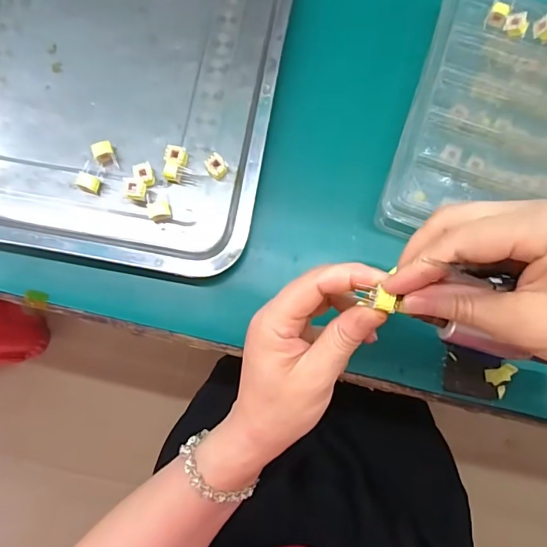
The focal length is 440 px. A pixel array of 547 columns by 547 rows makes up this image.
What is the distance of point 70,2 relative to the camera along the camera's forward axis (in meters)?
0.380

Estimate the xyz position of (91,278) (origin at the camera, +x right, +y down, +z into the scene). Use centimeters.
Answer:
(-14.5, 0.2, 35.3)

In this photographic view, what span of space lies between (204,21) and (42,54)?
5.57 inches

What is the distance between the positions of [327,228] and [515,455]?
102.6 centimetres

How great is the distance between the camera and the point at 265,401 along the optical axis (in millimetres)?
256

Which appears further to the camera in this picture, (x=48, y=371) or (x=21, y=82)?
(x=48, y=371)

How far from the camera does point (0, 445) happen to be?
0.986 metres

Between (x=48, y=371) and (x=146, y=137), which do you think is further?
(x=48, y=371)

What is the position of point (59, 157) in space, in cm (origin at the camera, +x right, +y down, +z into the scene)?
(-17.5, -9.8, 35.8)

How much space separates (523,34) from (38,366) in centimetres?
104.6

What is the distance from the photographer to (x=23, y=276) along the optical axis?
35.1 cm

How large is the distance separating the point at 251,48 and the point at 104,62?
12.9cm

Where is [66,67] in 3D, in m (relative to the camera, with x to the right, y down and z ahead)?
(-0.179, -0.181, 0.374)

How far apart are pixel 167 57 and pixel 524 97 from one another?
0.306m

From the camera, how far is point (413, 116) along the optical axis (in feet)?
1.113

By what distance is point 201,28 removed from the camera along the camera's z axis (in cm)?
38.1

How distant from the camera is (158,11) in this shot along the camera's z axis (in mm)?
385

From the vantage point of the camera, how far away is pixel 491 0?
13.55 inches

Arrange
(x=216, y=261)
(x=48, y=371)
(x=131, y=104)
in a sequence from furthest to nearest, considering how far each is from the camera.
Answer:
(x=48, y=371) > (x=131, y=104) > (x=216, y=261)

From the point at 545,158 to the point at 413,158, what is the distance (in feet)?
0.396

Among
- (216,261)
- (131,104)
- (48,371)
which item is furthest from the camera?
(48,371)

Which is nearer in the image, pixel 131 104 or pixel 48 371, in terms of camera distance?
pixel 131 104

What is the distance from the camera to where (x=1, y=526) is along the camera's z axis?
3.200 feet
